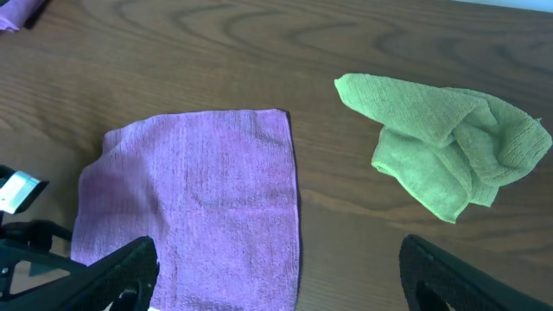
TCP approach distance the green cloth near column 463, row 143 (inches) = 9.4
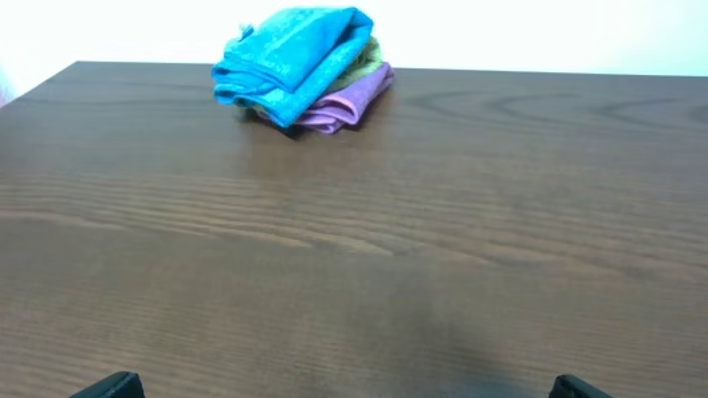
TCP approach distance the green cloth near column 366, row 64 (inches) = 17.5
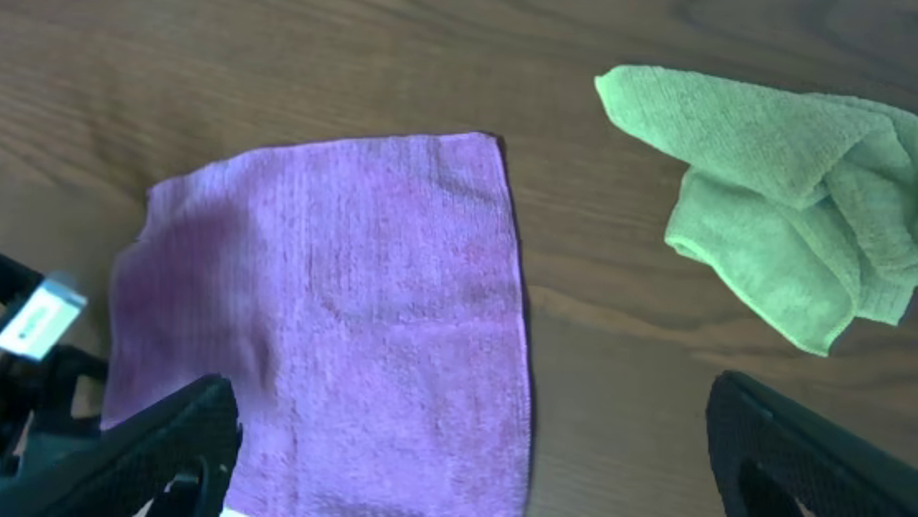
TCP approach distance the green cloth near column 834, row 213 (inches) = 9.5
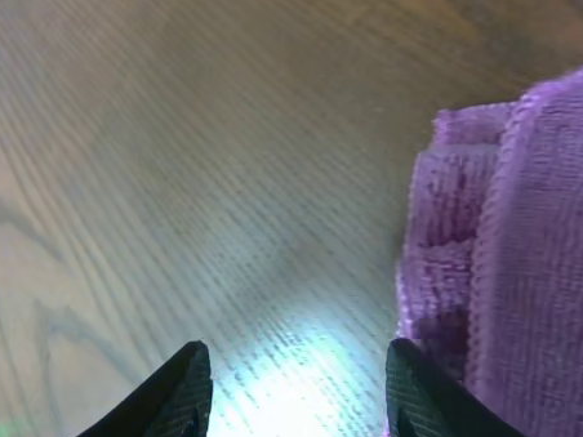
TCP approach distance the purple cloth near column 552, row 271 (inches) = 0.8
